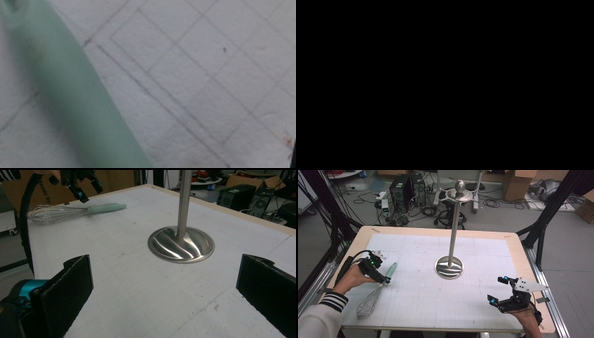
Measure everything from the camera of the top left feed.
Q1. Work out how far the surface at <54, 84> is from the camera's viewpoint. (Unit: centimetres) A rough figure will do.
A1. The distance from the camera to the surface at <54, 84> is 13 centimetres.

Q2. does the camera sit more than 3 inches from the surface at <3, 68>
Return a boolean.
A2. true

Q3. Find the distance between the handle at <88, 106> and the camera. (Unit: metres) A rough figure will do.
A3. The handle at <88, 106> appears at a camera distance of 0.13 metres.

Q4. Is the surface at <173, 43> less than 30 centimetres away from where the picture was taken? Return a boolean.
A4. true

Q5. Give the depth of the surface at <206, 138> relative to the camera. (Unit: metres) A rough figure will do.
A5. The surface at <206, 138> is at a depth of 0.15 metres.

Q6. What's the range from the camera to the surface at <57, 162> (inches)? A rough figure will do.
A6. From the lens, the surface at <57, 162> is about 5 inches away.

